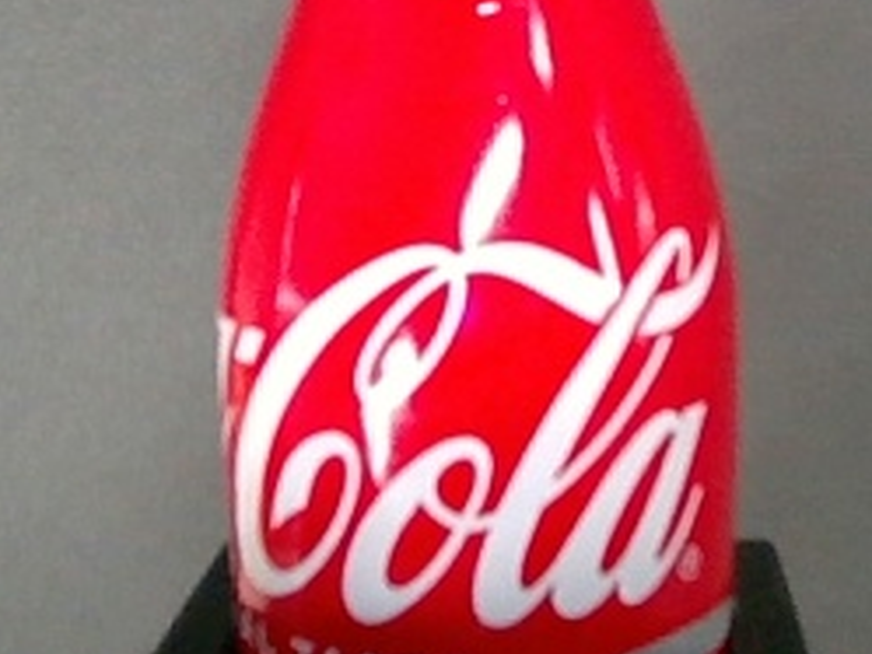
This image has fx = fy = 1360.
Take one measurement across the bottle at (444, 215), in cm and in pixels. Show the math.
Real span ≈ 4.4 cm
Opposite edges: (236, 215), (723, 215)
Apparent span = 723 − 236 = 487 px
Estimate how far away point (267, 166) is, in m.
0.120
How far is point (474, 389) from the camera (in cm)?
10.9
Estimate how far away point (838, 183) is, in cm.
23.5
